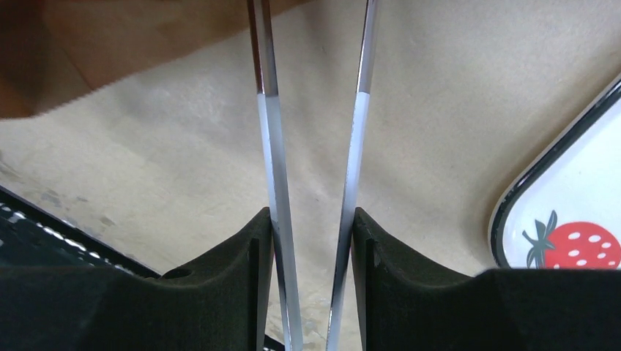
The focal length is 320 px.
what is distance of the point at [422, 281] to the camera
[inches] 2.6 inches
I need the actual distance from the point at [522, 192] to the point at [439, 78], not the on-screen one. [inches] 2.9 inches
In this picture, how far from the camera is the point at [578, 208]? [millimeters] 177 millimeters
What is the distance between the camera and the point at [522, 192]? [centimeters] 16.2 centimeters
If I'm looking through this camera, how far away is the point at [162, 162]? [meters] 0.186 meters
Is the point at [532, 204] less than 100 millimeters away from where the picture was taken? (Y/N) N
